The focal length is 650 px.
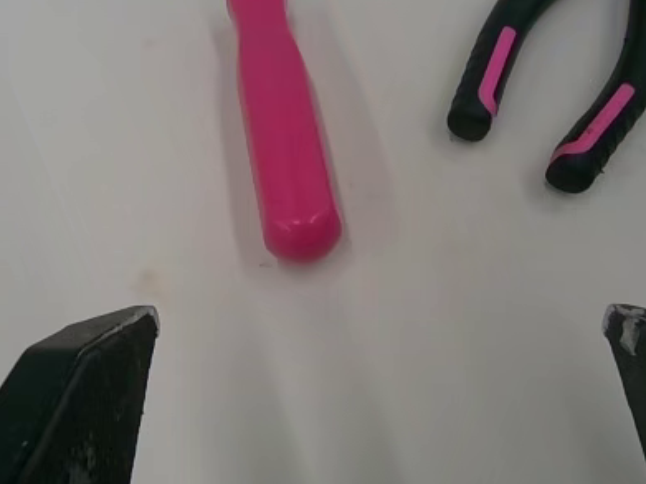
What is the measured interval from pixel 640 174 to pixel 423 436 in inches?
3.73

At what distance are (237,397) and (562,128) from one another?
118 mm

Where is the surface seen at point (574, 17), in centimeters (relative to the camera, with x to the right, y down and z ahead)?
(7.7, -6.9, 20.0)

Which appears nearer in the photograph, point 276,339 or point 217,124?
point 276,339

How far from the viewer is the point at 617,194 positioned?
178mm

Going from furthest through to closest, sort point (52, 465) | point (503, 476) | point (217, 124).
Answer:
point (217, 124), point (503, 476), point (52, 465)

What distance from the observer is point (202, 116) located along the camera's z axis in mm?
198

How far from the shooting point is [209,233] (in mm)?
183

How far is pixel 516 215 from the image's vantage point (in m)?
0.178

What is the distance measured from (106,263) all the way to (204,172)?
38mm

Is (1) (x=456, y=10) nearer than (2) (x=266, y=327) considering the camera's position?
No

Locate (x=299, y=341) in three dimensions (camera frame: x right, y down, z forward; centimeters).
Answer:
(-0.6, 2.6, 16.9)

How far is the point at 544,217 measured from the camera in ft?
0.581

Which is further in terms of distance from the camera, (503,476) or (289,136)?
(289,136)

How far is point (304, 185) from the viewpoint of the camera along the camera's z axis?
0.172 meters

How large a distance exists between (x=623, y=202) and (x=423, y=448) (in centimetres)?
8.7

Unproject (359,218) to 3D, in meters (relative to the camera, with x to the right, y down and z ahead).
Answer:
(0.010, -0.006, 0.181)

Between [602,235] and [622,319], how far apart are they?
8.5 cm

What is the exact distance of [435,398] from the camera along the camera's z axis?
0.161 m

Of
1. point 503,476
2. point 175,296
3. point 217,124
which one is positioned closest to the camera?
point 503,476

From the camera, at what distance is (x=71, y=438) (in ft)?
0.222

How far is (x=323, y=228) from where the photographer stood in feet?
0.557

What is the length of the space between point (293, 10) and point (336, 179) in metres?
0.060
